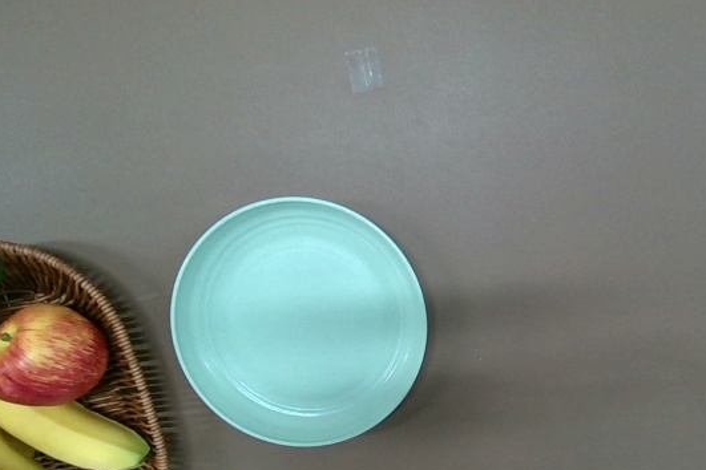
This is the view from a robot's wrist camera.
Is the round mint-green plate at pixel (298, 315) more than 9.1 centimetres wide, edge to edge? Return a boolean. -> true
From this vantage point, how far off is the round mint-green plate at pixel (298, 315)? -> 41.5 centimetres
